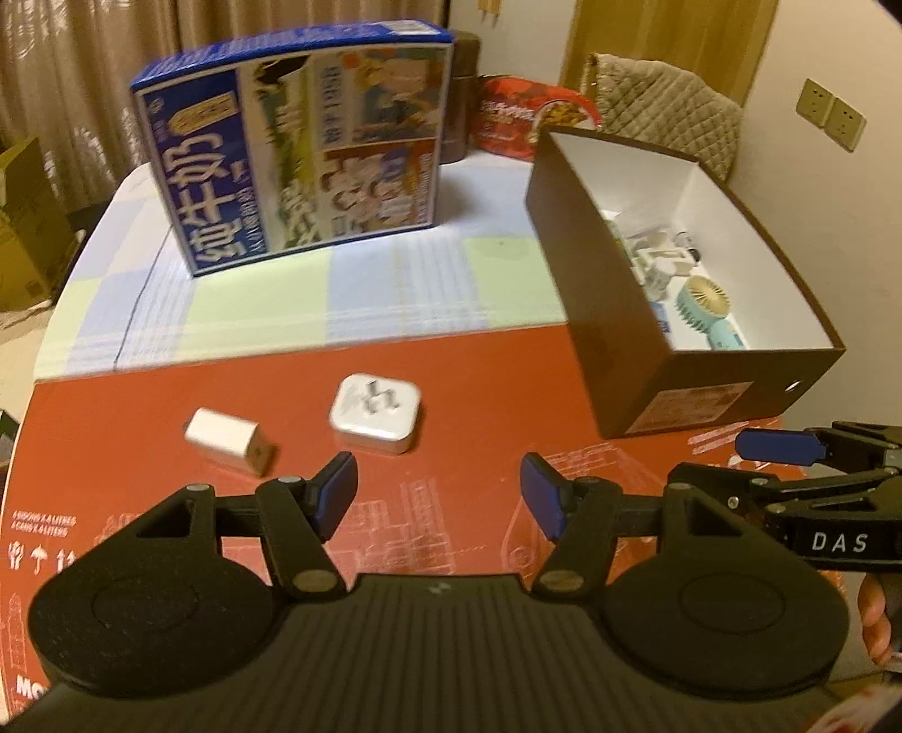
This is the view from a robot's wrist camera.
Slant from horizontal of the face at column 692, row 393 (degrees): 89
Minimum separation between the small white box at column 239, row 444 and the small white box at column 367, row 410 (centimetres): 4.7
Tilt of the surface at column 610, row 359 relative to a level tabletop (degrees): 88
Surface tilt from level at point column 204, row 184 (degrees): 89
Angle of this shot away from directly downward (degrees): 36
